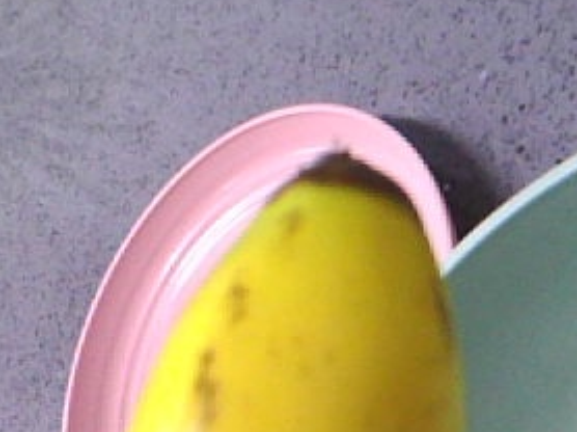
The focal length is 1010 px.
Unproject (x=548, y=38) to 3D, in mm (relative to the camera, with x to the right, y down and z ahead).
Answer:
(88, -60, 358)

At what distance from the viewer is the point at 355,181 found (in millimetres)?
103

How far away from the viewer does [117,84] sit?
570 millimetres

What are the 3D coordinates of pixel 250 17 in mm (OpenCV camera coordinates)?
(-19, -96, 501)

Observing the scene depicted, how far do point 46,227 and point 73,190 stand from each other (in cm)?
2.7

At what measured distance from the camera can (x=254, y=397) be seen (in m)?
0.087

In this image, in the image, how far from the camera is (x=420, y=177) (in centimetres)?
33.5

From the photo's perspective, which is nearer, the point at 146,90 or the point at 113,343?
the point at 113,343

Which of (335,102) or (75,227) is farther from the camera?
(75,227)

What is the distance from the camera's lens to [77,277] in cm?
51.6

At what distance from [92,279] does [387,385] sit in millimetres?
430

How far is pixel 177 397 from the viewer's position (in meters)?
0.091

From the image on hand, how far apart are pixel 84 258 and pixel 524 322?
1.111ft

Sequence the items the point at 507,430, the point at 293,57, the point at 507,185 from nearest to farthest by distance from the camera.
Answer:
the point at 507,430, the point at 507,185, the point at 293,57

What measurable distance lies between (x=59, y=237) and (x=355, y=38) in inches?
8.22

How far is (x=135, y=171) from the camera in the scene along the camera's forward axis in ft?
1.701

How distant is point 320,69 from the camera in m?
0.443

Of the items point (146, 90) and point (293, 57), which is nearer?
point (293, 57)

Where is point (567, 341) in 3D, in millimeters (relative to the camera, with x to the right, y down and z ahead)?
(60, 27, 223)

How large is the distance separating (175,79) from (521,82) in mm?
219

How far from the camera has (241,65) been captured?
0.487m

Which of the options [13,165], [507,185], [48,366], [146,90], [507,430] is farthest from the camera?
[13,165]
